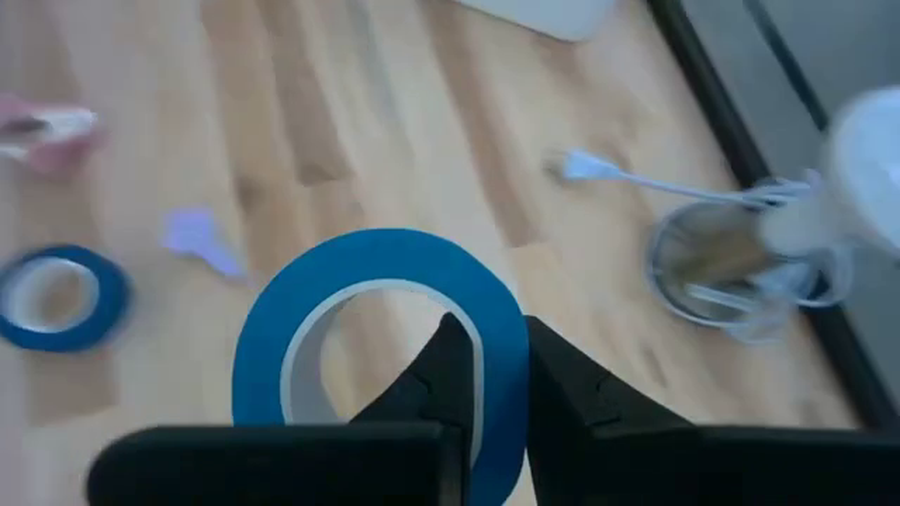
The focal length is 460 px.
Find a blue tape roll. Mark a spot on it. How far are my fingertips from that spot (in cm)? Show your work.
Where the fingertips would meet: at (495, 333), depth ≈ 10.9 cm
Blue tape roll: at (26, 274), depth ≈ 26.3 cm
Ahead = object depth − fingertip depth = 26.3 − 10.9 = 15.4 cm
Right of the fingertips ≈ -25.6 cm
Down from the fingertips ≈ -0.7 cm
Distance = √(ahead² + right² + down²) = √(15.4² + (-25.6)² + (-0.7)²) = 29.9 cm
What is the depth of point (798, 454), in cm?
3.6
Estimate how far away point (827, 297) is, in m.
0.324
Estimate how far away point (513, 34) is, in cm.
40.7
